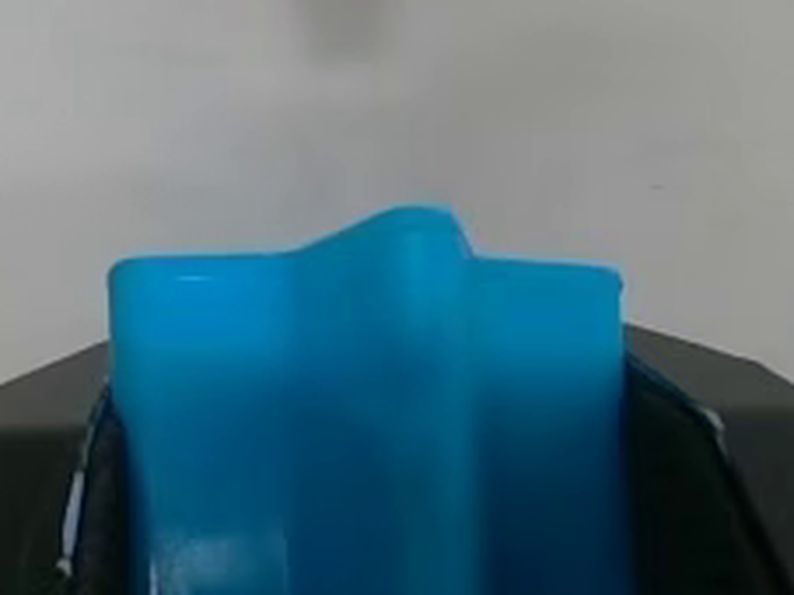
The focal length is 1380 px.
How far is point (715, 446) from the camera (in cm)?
7.1
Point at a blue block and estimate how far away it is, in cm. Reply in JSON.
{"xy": [372, 418], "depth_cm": 7.7}
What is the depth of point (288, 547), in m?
0.080
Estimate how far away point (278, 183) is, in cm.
10.7
